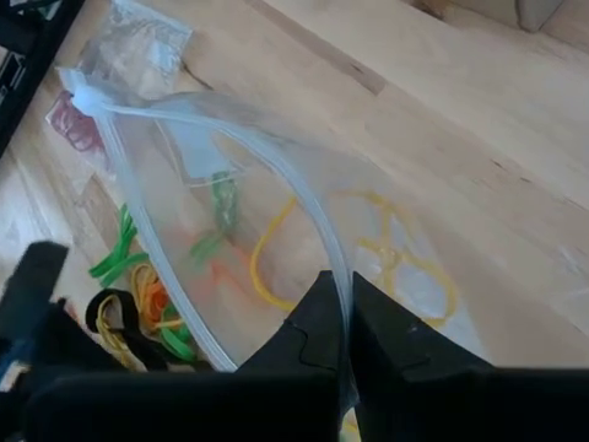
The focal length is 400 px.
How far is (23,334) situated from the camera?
21.3cm

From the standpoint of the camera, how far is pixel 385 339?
0.068 meters

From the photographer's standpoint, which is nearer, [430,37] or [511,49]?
[511,49]

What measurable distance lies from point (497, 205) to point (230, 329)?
186mm

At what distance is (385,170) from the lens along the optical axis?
9.15 inches

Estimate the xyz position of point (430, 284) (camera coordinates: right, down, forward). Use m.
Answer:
(0.072, 0.034, 0.209)

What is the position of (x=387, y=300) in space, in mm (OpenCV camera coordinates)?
(20, 17, 85)

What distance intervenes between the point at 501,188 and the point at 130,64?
1.178 ft

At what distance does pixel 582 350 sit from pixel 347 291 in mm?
145

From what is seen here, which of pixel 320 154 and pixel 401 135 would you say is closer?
pixel 401 135

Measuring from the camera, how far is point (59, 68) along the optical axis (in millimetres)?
423

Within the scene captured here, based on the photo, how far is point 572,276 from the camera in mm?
175

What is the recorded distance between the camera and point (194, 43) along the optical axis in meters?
0.347

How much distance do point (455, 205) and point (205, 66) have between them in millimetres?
237

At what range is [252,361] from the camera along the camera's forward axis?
6.1 cm

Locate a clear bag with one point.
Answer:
(211, 160)

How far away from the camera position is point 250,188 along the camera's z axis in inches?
11.27

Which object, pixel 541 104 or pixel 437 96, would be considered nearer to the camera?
pixel 541 104
